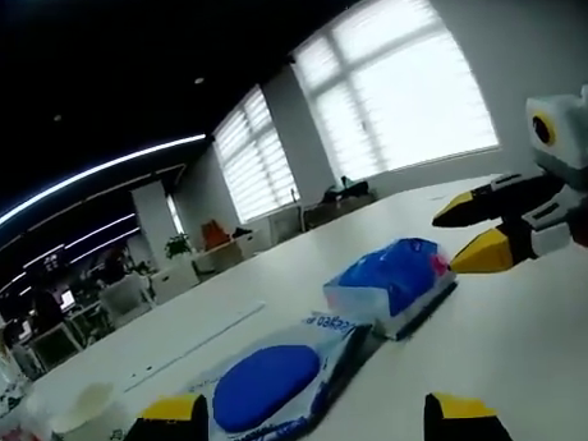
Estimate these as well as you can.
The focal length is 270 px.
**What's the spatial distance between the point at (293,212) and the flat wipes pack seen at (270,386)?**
around 3.02 m

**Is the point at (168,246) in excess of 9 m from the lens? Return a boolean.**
false

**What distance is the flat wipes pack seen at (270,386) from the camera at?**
around 0.20 m

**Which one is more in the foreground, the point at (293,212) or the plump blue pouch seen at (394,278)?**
the plump blue pouch seen at (394,278)

